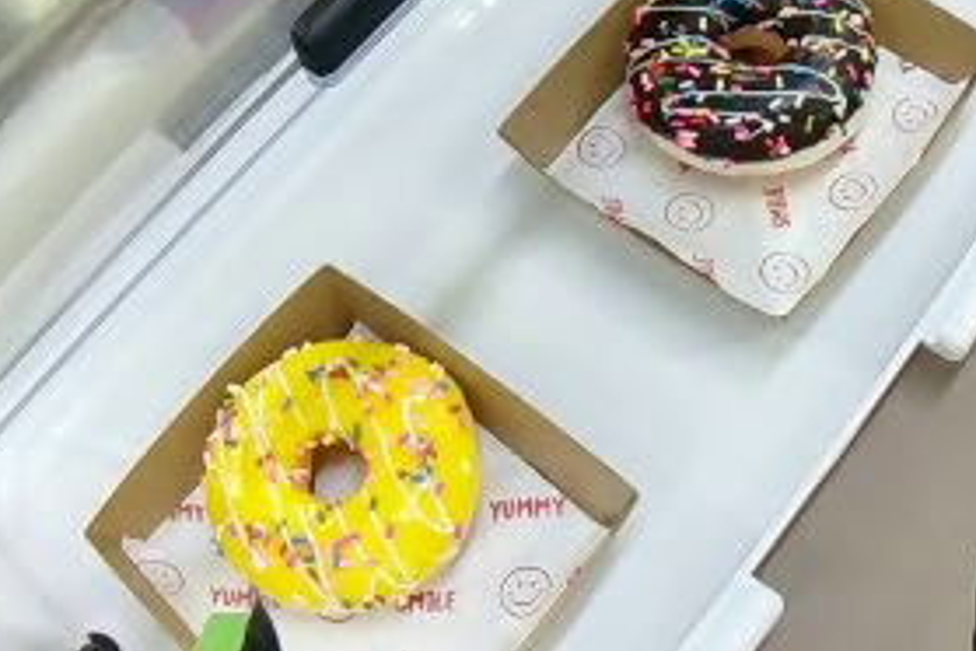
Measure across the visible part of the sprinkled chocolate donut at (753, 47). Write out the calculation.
Real size ≈ 9.1 cm
Edge pixels: (627, 59), (876, 59)
Apparent size = 876 - 627 = 249 px
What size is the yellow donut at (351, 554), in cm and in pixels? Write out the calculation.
Real size ≈ 9.1 cm
Edge pixels: (342, 341), (342, 614)
Apparent size = 614 - 341 = 273 px
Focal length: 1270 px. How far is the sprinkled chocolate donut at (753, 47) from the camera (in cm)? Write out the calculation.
Depth = focal length · real size / apparent size = 1270 · 9.1 / 249 = 46.4 cm
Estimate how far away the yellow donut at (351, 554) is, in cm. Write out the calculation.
Depth = focal length · real size / apparent size = 1270 · 9.1 / 273 = 42.3 cm
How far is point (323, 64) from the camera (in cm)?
28.5
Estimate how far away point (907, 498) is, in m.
0.412
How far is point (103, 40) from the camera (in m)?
0.295
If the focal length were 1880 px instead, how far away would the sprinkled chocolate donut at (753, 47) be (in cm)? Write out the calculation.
Depth = focal length · real size / apparent size = 1880 · 9.1 / 249 = 68.7 cm
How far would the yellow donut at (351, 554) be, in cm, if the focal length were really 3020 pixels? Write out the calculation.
Depth = focal length · real size / apparent size = 3020 · 9.1 / 273 = 100.7 cm
